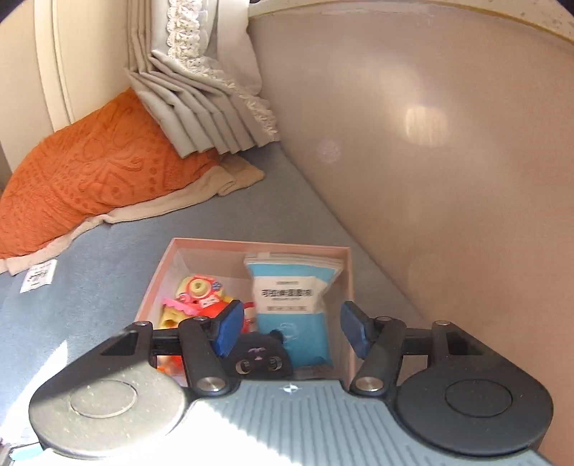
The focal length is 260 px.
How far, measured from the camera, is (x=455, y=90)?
0.546ft

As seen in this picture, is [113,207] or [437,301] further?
[113,207]

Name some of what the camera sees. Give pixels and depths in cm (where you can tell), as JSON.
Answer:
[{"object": "toy", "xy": [196, 298], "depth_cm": 22.6}, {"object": "box", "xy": [161, 272], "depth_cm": 23.6}, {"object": "beige wall", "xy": [431, 143], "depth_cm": 21.9}, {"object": "black cat-faced plush", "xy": [258, 358]}, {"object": "blue packet", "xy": [291, 298], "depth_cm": 22.5}, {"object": "orange pillow", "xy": [90, 179], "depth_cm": 38.4}]

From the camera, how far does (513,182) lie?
0.152m

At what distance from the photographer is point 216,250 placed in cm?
25.9

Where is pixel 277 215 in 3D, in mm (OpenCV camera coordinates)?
(-19, -37, 373)

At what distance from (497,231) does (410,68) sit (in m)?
0.168

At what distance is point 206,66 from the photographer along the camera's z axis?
0.430m

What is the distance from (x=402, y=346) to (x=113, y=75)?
32.34 inches

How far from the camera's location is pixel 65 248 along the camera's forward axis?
34.9cm

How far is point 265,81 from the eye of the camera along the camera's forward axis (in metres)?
0.486

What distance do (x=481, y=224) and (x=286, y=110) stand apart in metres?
0.390

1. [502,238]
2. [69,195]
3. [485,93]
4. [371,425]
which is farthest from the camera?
[69,195]

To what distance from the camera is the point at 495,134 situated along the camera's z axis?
151 millimetres

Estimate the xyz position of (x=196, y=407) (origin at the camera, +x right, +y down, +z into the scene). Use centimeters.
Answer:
(-2.0, 3.6, 4.7)

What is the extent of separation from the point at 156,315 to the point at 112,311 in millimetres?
100

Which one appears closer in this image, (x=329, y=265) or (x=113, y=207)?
(x=329, y=265)

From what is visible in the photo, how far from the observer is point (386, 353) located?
0.069m
